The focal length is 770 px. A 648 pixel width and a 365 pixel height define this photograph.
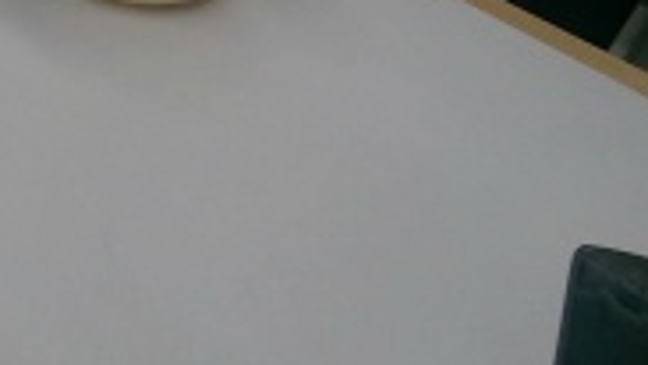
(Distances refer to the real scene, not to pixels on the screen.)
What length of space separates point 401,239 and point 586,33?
5.096 feet

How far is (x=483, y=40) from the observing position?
426mm

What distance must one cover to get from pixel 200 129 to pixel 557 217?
0.136 meters

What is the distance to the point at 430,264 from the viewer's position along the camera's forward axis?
25.5cm

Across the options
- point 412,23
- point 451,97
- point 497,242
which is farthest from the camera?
point 412,23

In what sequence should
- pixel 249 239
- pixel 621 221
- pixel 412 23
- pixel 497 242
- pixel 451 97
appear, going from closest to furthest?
pixel 249 239, pixel 497 242, pixel 621 221, pixel 451 97, pixel 412 23

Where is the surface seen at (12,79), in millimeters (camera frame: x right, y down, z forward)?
(-109, -37, 259)

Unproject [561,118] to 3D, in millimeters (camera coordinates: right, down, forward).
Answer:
(104, -28, 377)

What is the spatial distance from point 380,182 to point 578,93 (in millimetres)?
164

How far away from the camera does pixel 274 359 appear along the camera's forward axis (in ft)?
0.653

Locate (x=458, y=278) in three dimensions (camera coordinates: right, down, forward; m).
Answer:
(0.041, 0.031, 0.254)

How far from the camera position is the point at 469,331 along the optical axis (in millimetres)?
235

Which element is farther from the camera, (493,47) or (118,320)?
(493,47)

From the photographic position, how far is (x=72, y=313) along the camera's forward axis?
18.6 centimetres

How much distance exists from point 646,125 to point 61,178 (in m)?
0.288

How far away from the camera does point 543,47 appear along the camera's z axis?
443 mm

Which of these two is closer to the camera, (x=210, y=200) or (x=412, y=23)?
(x=210, y=200)

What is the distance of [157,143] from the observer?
0.845 ft

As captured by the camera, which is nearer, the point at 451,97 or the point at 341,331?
the point at 341,331

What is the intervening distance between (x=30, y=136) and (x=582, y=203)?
0.685 feet

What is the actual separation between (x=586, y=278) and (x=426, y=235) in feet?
0.562

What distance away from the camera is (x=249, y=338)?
0.202m

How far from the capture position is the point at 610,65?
51.7 cm
